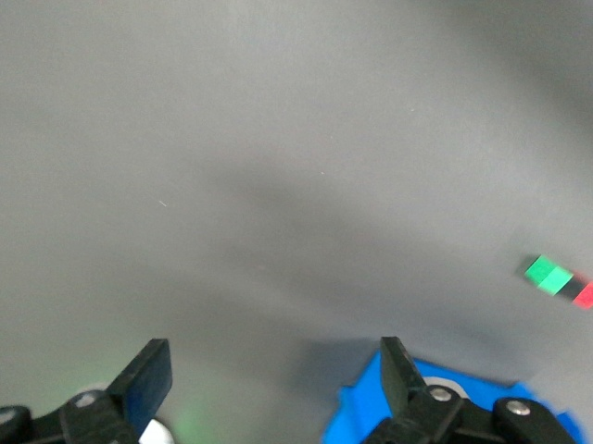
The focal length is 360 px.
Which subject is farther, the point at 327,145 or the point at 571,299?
the point at 571,299

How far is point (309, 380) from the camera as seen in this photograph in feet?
1.981

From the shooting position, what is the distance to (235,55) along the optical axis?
400mm

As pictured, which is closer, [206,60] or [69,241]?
[206,60]

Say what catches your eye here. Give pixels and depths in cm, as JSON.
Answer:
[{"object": "green cube", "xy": [547, 271], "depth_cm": 51.9}]

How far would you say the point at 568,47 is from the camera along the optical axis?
422 mm

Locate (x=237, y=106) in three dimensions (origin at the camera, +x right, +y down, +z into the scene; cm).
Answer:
(-7.3, -14.1, 42.2)

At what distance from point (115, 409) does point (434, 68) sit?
0.450 m

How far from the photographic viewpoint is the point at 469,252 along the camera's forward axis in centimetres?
52.6

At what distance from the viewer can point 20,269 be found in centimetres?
48.5

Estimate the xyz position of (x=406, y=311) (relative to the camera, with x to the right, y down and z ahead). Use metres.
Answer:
(0.167, 0.134, 0.560)

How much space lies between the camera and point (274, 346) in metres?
0.570

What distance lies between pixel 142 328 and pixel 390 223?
1.308 feet

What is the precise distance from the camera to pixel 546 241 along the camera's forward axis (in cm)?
52.8

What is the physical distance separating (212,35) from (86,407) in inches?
15.39

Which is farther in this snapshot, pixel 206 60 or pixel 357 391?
pixel 357 391

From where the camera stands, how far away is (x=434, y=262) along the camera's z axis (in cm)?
52.8

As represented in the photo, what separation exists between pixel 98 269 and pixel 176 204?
15.0cm
